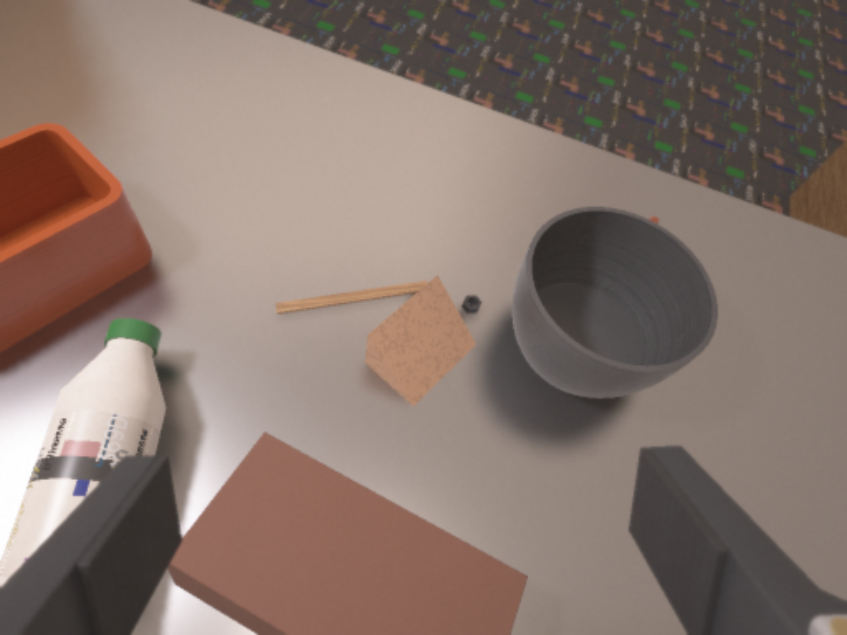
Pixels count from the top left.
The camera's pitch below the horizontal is 58°.
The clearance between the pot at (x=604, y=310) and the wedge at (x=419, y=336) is 0.029 meters.
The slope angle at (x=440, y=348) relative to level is 41°.
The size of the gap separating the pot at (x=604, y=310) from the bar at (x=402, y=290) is 0.065 meters.
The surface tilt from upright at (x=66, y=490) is 86°.
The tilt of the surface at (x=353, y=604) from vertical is 79°.
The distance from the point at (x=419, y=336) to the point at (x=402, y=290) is 0.056 meters.
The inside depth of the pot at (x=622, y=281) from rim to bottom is 0.071 meters.
